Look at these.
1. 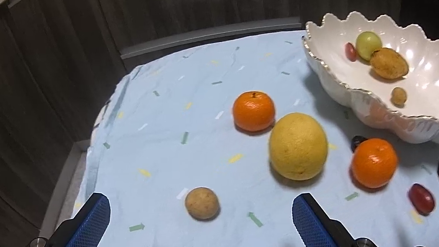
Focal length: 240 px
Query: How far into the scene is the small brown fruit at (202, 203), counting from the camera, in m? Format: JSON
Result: {"answer_m": 0.179}
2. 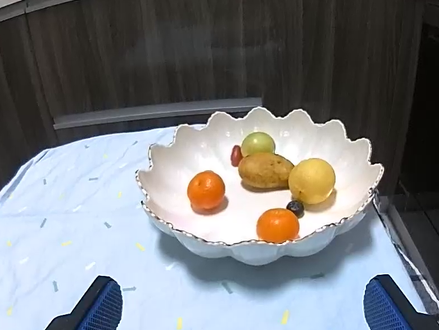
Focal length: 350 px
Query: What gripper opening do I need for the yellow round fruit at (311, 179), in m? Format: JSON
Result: {"answer_m": 0.057}
